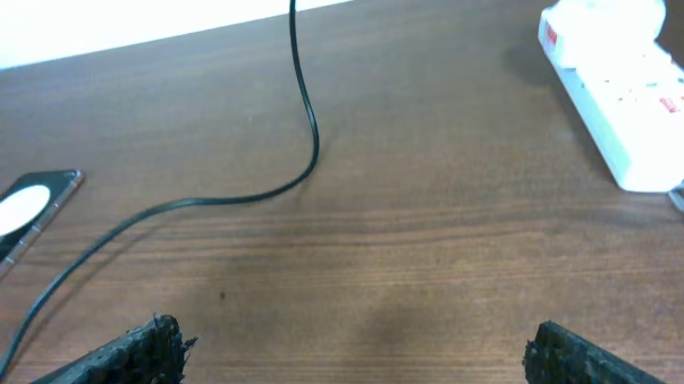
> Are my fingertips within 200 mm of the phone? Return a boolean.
false
